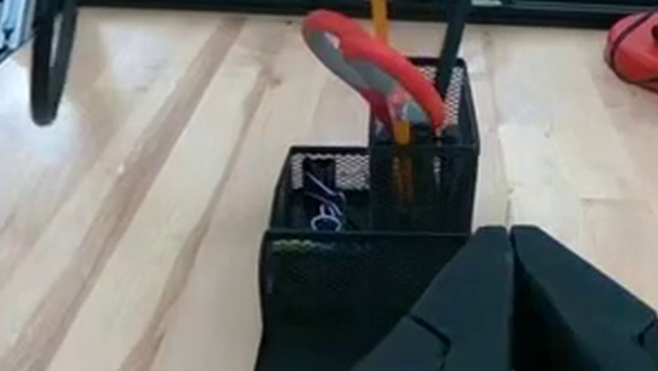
Could you estimate how far the organizer @ (423, 183) is from the camera?
1) 720mm 2) 347mm 3) 167mm 4) 81mm
2
Is the separation between the point at (198, 283) and the camera under 700mm?
1) No 2) Yes
2
Say the depth of the point at (396, 294).
1) 367mm 2) 173mm
1
Distance from camera: which is greater, the point at (421, 3) or the point at (3, 334)?
1) the point at (3, 334) 2) the point at (421, 3)
2
In this picture, how far from the camera is the point at (539, 49)?
1) 1408mm 2) 653mm
2
Give the depth of the point at (143, 303) relative to the camera.
1) 626mm 2) 394mm
2
Depth to the point at (403, 225), please.
1) 101mm 2) 238mm 3) 155mm 4) 366mm
4
